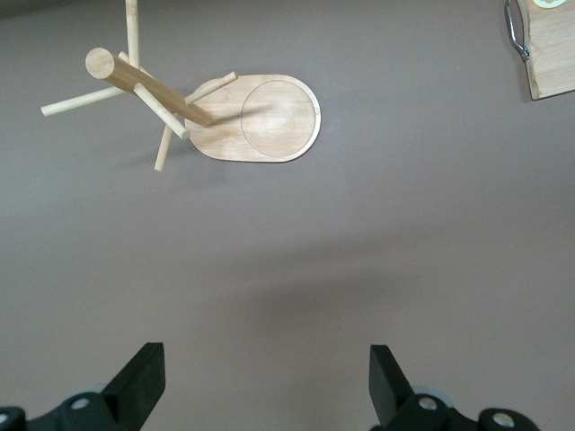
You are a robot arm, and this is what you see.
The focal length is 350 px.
Should the arm shift up or down, in the image from its camera, to be aimed at the thin round dowel at column 140, row 90? up
teleop check: sideways distance from claw to the thin round dowel at column 140, row 90? left 12.6 cm
Depth of the thin round dowel at column 140, row 90 from the viewer? 31.5 cm
